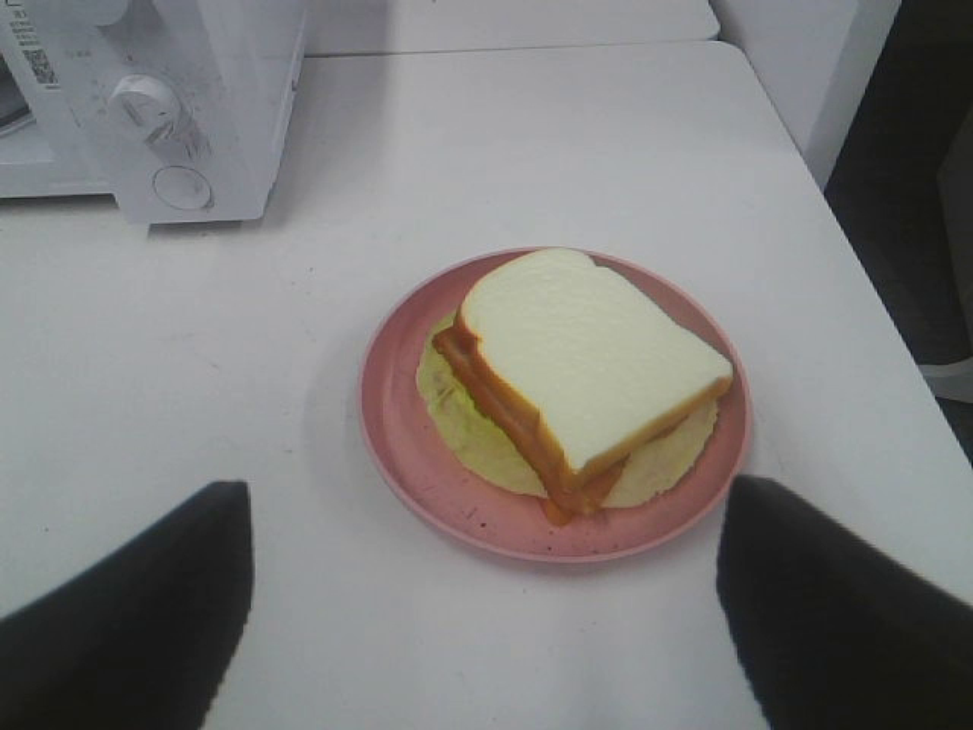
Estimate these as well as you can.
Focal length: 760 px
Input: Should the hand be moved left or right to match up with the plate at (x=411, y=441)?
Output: left
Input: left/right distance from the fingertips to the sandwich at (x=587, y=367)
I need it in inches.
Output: right by 2.2 inches
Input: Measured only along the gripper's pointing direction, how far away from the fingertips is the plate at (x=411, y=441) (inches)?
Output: 10.4 inches
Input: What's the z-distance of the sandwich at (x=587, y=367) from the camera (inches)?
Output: 15.3 inches
